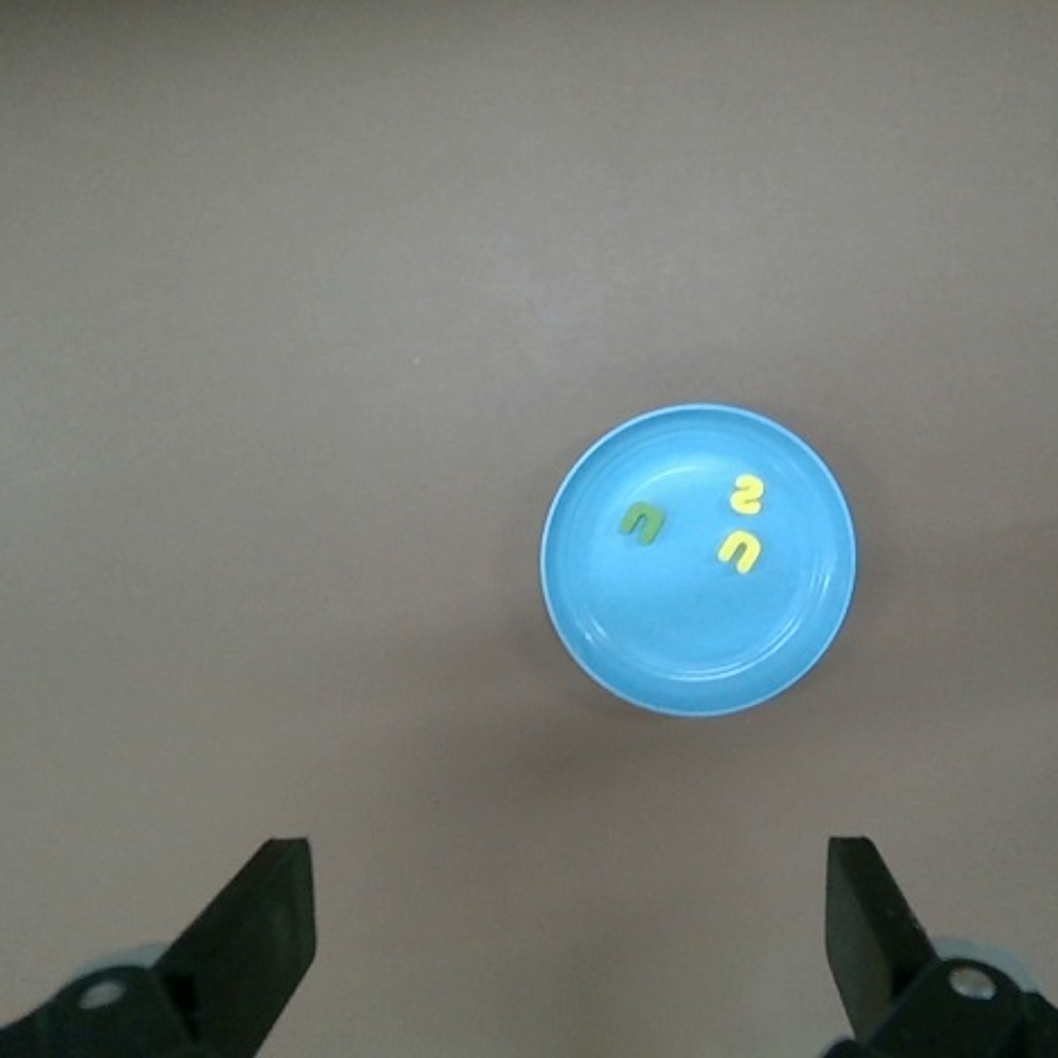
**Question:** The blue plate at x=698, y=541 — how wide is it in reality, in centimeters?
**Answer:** 19.9 cm.

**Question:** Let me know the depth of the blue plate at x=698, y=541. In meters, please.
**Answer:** 0.565 m.

